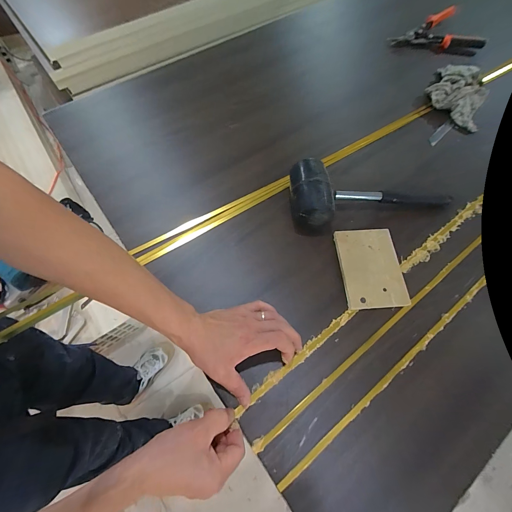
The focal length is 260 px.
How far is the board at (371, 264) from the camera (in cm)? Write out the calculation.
Opposite edges: (363, 229), (380, 308)
Physical size: about 13.7 cm
Size in the image = sqrt((380 - 363)^2 + (308 - 229)^2) = 81 px
Distance from the camera = focal length * physical size / size in the image = 260 * 13.7 / 81 = 44.0 cm
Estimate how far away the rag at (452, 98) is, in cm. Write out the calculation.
Opposite edges: (467, 65), (468, 133)
Physical size: about 15.9 cm
Size in the image = sqrt((468 - 467)^2 + (133 - 65)^2) = 68 px
Distance from the camera = focal length * physical size / size in the image = 260 * 15.9 / 68 = 60.8 cm
